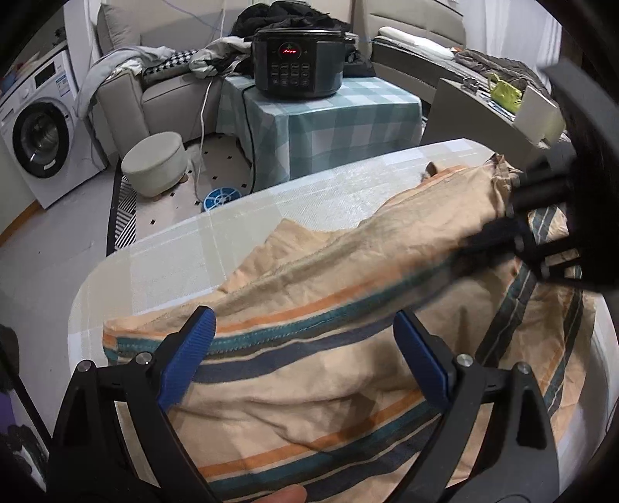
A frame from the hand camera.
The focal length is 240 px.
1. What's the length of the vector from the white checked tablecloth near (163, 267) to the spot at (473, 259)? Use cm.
30.7 cm
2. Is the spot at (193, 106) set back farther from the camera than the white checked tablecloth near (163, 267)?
yep
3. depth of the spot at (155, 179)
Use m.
0.891 m
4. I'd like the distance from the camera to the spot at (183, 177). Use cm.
104.2 cm
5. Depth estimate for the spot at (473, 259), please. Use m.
0.190 m
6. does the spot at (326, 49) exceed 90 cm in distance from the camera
nope
